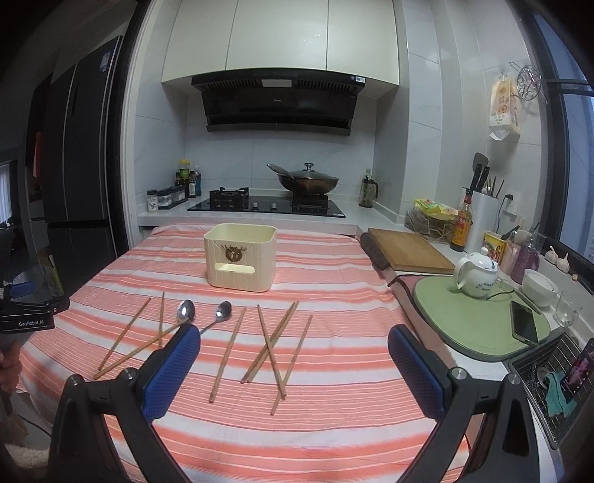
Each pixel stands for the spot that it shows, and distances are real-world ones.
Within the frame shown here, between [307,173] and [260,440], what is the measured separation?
113.0 centimetres

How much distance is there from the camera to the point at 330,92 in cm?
100.7

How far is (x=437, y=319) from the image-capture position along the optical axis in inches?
13.34

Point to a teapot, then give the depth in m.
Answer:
(476, 273), 0.375 m

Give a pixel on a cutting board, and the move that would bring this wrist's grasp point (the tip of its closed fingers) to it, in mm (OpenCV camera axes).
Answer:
(408, 249), offset (355, -60, 510)

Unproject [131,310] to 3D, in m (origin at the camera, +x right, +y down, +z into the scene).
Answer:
(-0.363, 0.121, 0.410)

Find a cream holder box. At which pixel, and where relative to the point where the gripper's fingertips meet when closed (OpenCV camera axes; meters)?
(241, 260), offset (-0.115, -0.029, 0.373)

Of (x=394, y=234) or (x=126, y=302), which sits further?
(x=394, y=234)

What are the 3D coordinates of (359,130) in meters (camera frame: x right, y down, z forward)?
(0.434, -0.822, 1.279)

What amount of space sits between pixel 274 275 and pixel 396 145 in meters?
0.924

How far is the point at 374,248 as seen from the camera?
691mm

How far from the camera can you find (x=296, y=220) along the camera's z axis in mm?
935

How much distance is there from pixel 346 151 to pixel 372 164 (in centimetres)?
19.6

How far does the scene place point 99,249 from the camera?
922mm

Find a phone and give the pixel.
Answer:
[524, 327]

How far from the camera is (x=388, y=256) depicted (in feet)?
1.931

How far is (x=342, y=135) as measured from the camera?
1299 millimetres

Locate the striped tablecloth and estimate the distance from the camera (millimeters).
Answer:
(334, 427), 234 millimeters

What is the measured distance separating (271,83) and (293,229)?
2.648 ft

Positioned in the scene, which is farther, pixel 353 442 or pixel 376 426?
pixel 376 426

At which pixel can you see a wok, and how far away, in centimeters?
(307, 182), 104.1 centimeters

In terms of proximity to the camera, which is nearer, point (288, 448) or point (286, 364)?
point (288, 448)

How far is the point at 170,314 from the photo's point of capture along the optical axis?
425 millimetres
